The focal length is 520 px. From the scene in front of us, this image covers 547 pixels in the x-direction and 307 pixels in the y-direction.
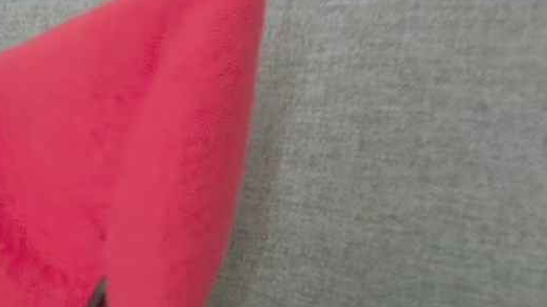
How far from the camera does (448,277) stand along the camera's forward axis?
0.101 m

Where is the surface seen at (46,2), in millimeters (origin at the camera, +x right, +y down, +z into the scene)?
(-67, -46, 148)

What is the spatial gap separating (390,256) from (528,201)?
2.5 cm

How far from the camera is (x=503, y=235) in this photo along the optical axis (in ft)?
0.335

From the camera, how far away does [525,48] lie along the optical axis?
0.378 ft

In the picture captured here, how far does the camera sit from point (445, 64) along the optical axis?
0.383ft

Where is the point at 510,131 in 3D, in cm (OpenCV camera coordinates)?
(4.3, -0.4, 10.9)

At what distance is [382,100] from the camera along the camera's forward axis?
0.381ft

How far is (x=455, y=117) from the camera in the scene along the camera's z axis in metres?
0.112

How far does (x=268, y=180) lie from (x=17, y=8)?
3.88 inches

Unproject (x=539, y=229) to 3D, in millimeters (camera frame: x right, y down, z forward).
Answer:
(45, 14, 101)

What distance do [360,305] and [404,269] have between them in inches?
0.41

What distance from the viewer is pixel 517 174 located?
106 millimetres

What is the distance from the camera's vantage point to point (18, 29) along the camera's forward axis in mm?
146

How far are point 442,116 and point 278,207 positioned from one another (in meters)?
0.036

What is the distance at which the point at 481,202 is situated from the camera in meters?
0.105
